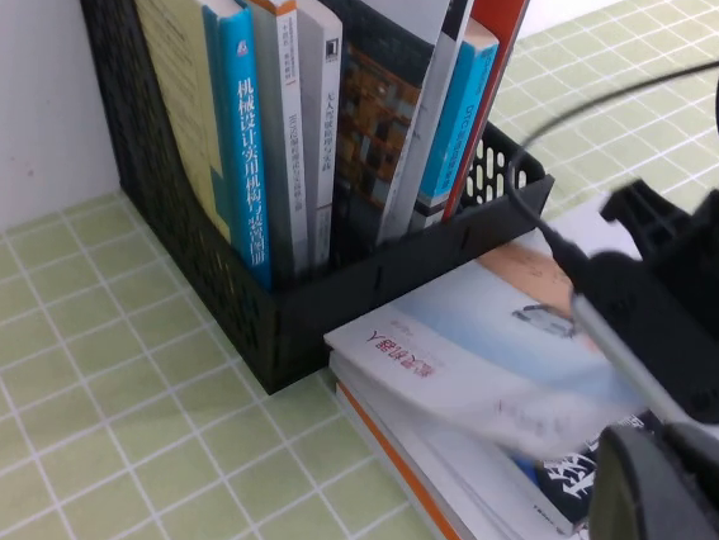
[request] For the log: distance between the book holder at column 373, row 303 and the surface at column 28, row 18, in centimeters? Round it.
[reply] 31 cm.
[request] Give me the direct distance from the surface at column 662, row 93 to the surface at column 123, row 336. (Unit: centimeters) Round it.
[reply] 63 cm.
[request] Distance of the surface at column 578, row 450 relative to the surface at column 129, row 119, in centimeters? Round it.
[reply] 39 cm.
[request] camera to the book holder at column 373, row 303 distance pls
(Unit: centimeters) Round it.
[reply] 54 cm.
